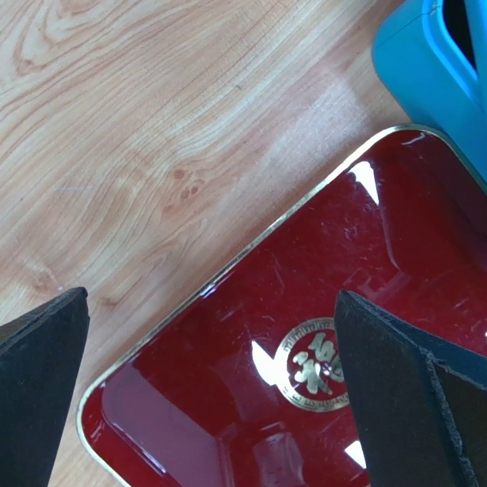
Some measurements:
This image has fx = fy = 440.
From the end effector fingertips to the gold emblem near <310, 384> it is 124mm.
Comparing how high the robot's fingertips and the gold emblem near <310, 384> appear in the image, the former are higher.
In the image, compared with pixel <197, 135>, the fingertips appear lower.
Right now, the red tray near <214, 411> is 120mm from the gripper tips.
